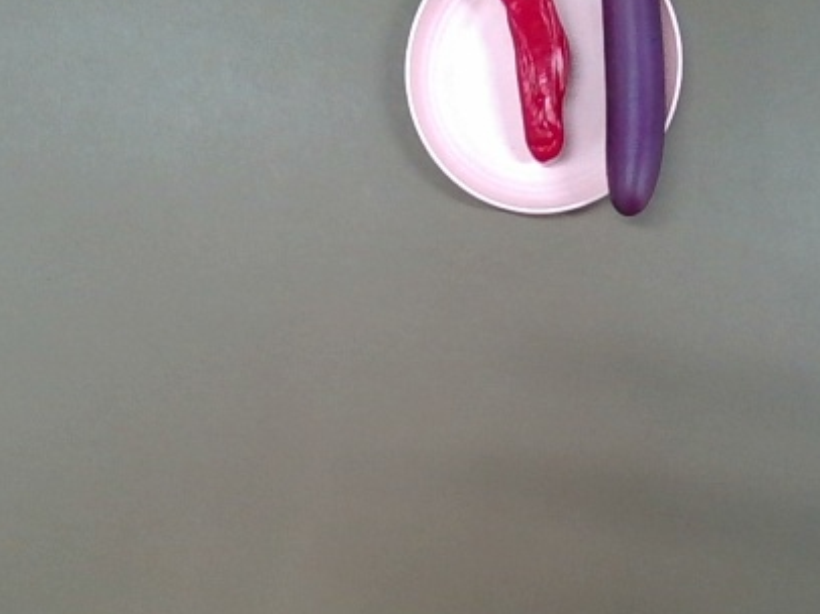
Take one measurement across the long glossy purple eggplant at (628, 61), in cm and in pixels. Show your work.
Physical size ≈ 3.7 cm
Opposite edges: (606, 63), (662, 60)
Size in the image = sqrt((662 - 606)^2 + (63 - 60)^2) = 56 px
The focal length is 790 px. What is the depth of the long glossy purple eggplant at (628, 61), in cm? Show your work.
Distance = focal length * physical size / size in the image = 790 * 3.7 / 56 = 52.2 cm
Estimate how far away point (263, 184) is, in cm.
60.7
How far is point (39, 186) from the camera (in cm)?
61.0
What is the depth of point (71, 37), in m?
0.582
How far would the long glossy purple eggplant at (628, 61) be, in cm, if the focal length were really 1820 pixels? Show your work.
Distance = focal length * physical size / size in the image = 1820 * 3.7 / 56 = 120.2 cm
